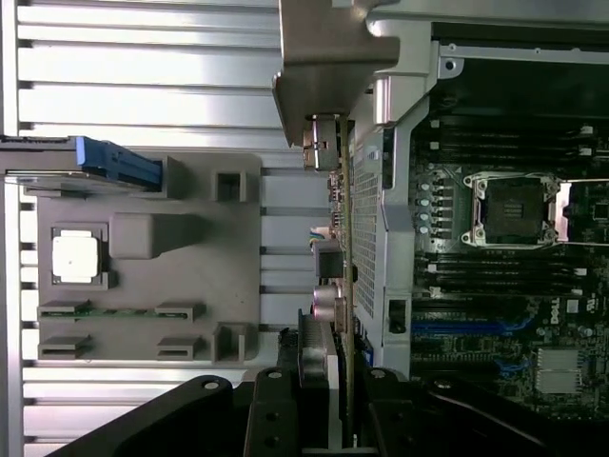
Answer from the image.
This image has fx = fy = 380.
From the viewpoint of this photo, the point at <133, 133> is 37.3 cm away.
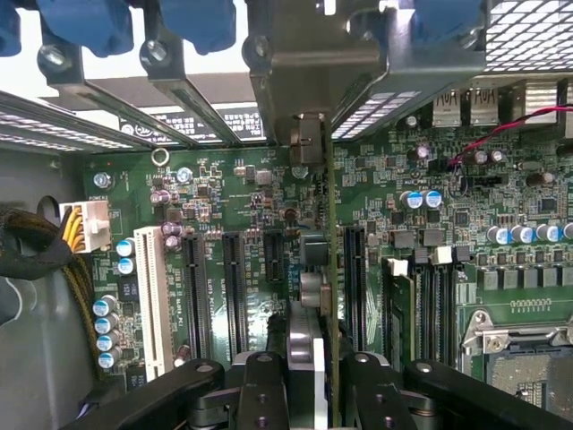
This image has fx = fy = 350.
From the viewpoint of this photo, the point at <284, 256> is 18.3 cm away.
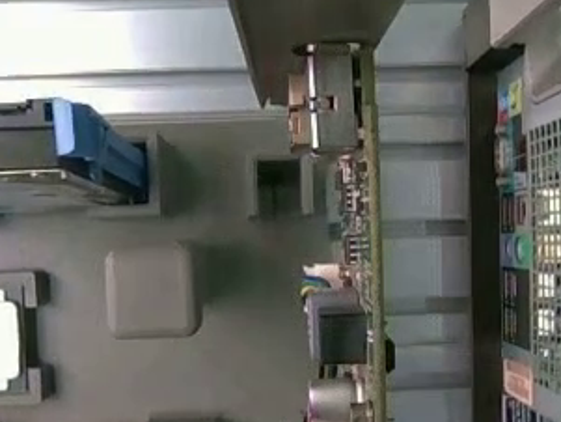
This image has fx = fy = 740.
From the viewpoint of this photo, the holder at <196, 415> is 36.8 cm away.
